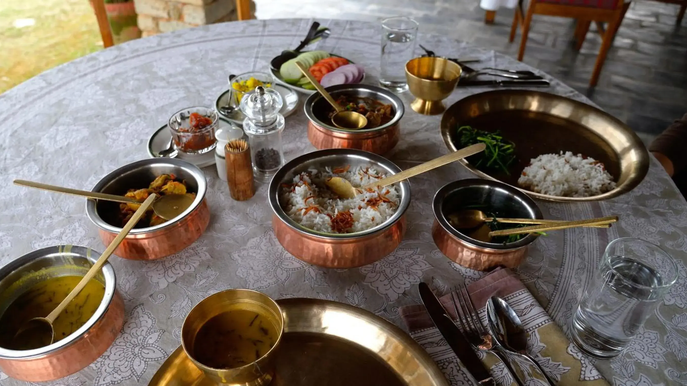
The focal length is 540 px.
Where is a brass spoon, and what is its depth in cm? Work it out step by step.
Position in the image: (159, 207)
Edge pixels: (14, 182), (187, 207)
Span in pixels = √((187 − 14)² + (207 − 182)²) = 175 px
True span ≈ 19.6 cm
Depth = focal length × true span ÷ span in pixels = 540 × 19.6 ÷ 175 = 60.5 cm
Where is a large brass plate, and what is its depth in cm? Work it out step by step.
Position in the image: (549, 134)
Edge pixels: (447, 109), (648, 158)
Span in pixels = √((648 − 447)² + (158 − 109)²) = 207 px
True span ≈ 29.3 cm
Depth = focal length × true span ÷ span in pixels = 540 × 29.3 ÷ 207 = 76.4 cm
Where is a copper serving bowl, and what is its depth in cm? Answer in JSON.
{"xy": [63, 348], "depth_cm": 46.0}
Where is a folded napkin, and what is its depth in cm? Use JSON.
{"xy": [549, 358], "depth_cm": 47.9}
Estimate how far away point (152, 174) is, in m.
0.65
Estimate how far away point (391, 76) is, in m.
0.87
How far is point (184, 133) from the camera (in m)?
0.69
